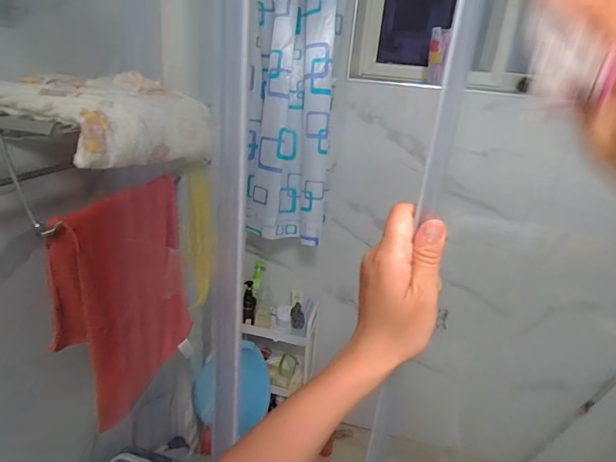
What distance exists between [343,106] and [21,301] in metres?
1.157

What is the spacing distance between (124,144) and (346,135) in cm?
101.4

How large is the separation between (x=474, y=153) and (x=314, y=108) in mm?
620

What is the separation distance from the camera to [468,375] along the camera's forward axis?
5.156 feet

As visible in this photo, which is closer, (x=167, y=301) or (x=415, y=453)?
(x=167, y=301)

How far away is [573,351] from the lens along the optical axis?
1548mm

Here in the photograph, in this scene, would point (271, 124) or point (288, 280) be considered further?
point (288, 280)

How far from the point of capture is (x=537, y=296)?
150.6cm

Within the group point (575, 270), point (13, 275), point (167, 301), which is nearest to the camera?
point (13, 275)

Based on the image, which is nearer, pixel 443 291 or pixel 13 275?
pixel 13 275

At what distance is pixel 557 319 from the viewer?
152.2cm

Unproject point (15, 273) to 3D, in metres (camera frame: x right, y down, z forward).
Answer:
(-0.528, 0.077, 0.714)

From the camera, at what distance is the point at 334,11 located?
119.6 centimetres

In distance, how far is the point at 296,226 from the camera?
1.444 meters

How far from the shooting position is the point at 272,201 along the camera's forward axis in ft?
4.515

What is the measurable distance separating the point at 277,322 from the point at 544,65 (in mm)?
1496

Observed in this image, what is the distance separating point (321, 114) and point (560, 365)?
135.5cm

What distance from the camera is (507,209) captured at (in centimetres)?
147.1

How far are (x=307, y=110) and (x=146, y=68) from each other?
53.8cm

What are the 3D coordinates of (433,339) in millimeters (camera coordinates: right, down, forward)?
(509, 441, 1605)

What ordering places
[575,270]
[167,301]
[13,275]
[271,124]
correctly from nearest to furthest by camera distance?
[13,275] < [167,301] < [271,124] < [575,270]

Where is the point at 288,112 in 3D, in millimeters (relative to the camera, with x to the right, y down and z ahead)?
(-66, -396, 1319)

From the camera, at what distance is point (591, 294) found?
1.495 m
